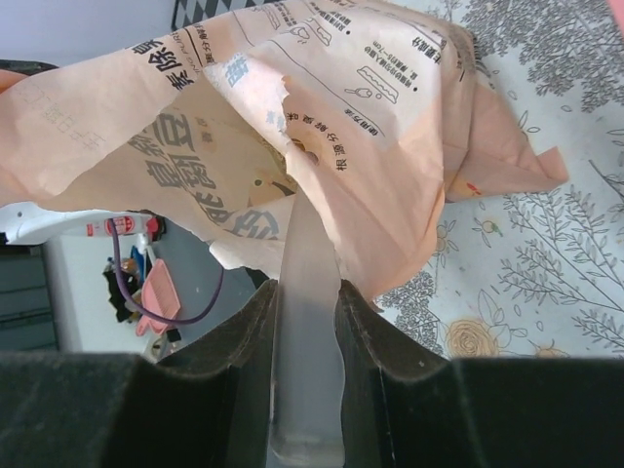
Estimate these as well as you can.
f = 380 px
Measured from the camera, the spot at pixel (x=268, y=182) sits behind the spot at pixel (x=297, y=376) by 7.7 centimetres.
The spot at pixel (x=209, y=77) sits 16.5 centimetres from the camera.
In this image, the depth of the spot at pixel (x=581, y=319) is roughly 21.8 centimetres.
Seen from the camera, the spot at pixel (x=204, y=160) lies at a depth of 17.8 centimetres.
